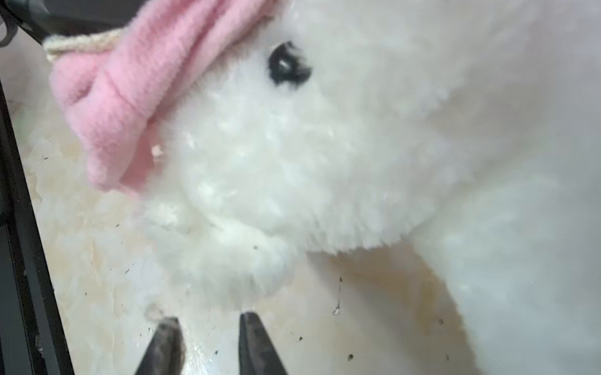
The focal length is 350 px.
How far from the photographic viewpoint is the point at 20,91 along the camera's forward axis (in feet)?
1.075

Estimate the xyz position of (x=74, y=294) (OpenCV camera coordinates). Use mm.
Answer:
(-153, 70, 222)

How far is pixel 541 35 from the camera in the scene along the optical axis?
0.085 meters

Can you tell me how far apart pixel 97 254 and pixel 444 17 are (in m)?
0.243

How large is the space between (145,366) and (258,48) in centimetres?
7.5

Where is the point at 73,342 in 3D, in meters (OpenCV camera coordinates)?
(-0.143, 0.094, 0.210)

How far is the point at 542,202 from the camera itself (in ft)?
0.319

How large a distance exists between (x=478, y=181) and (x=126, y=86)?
9.0 centimetres

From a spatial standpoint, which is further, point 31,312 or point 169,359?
point 31,312

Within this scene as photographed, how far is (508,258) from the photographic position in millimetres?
102

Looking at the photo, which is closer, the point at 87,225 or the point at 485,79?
the point at 485,79

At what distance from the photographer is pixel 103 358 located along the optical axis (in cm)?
20.4

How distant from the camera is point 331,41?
80 millimetres

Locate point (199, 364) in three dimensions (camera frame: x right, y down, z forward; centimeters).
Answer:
(-5.5, 8.8, 19.4)

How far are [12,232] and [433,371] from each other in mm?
299

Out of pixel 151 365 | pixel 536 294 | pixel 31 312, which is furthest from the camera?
pixel 31 312

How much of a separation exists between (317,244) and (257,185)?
0.079ft

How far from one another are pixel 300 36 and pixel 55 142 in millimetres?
303

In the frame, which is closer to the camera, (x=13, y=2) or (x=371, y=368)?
(x=13, y=2)

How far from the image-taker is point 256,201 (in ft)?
0.329

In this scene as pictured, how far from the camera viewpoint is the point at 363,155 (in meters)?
0.090

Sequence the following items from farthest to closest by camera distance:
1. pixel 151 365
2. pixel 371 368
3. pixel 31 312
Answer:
pixel 31 312 → pixel 371 368 → pixel 151 365

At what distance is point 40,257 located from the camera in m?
0.239
